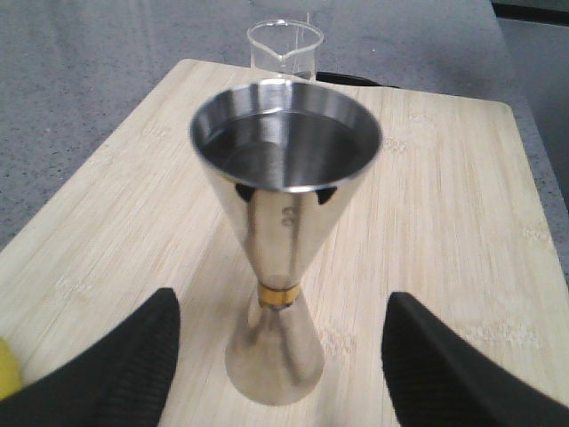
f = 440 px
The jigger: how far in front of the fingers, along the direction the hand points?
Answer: 1.9 centimeters.
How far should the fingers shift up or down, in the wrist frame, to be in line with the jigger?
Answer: 4.2 centimeters up.
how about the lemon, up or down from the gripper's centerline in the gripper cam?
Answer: Down.
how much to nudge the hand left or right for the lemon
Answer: 8.5 centimeters to the left.
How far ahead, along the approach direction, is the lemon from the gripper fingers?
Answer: 1.2 centimeters.
